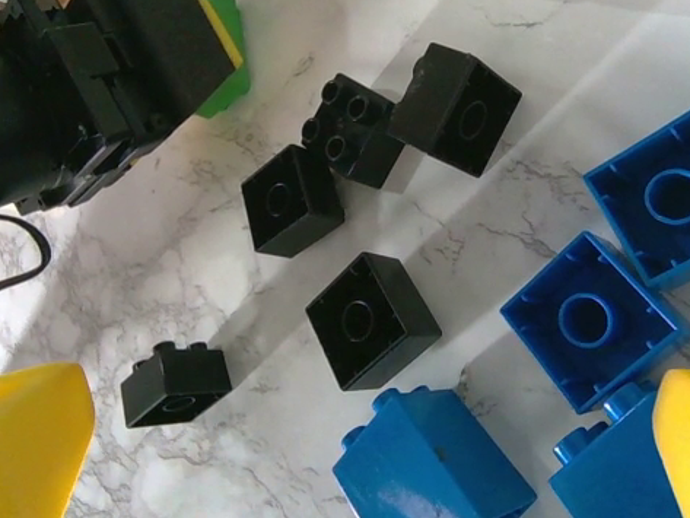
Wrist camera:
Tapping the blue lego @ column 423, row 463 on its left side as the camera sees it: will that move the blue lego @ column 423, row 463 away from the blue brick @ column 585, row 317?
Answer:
no
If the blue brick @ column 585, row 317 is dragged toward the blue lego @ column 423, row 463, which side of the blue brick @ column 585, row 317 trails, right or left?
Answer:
right
